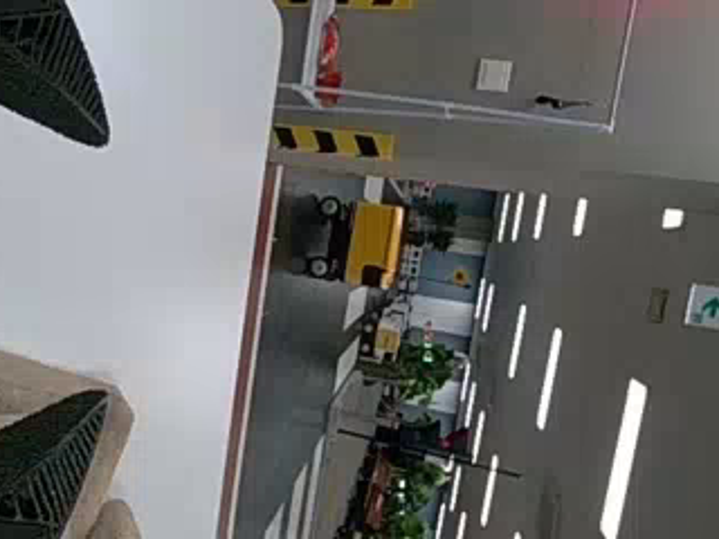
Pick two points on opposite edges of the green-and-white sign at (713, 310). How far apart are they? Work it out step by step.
Real span ≈ 21.7 cm
Endpoints: (710, 329), (717, 289)
Span in pixels = √((717 − 710)² + (329 − 289)²) = 41 px
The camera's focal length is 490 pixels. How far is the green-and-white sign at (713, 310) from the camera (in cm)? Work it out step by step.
Depth = focal length × real span / span in pixels = 490 × 21.7 / 41 = 259.3 cm
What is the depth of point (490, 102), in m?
1.983
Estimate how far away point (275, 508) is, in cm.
460.9
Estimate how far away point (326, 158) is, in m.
2.482
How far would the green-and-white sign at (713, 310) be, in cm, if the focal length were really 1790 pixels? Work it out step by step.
Depth = focal length × real span / span in pixels = 1790 × 21.7 / 41 = 947.4 cm
